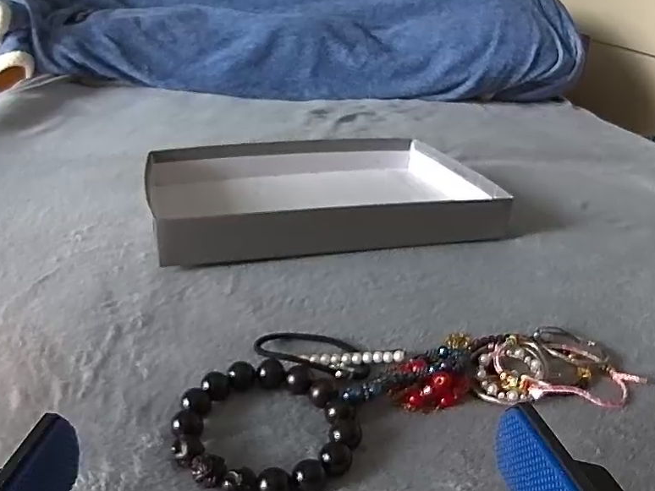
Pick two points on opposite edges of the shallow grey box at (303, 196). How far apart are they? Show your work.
Real span ≈ 31.3 cm
Edge pixels: (149, 210), (489, 181)
Apparent span = √((489 - 149)² + (210 - 181)²) = 341 px
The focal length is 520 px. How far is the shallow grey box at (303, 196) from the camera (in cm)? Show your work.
Distance = focal length · real span / apparent span = 520 · 31.3 / 341 = 47.7 cm
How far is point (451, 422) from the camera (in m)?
0.234
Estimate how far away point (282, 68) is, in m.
1.054
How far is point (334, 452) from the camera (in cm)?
20.6
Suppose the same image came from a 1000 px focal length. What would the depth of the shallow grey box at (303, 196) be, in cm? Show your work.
Distance = focal length · real span / apparent span = 1000 · 31.3 / 341 = 91.8 cm
